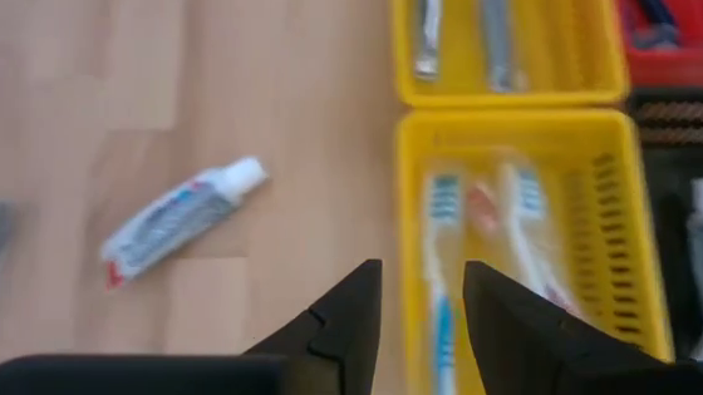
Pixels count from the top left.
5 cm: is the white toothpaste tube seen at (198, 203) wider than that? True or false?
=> False
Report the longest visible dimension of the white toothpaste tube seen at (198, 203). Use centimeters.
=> 9.6
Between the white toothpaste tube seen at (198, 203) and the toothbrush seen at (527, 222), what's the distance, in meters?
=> 0.170
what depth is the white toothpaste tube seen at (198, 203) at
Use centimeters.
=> 21.5
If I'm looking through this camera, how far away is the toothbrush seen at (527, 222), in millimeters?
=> 202
